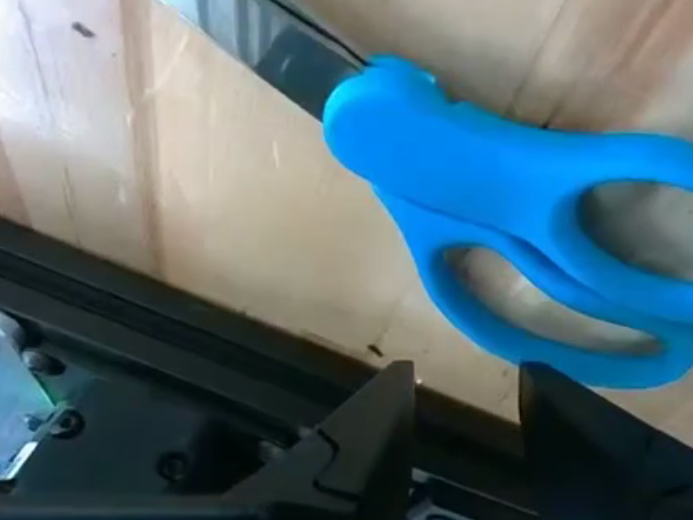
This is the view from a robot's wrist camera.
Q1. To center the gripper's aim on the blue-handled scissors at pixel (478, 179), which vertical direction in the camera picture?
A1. up

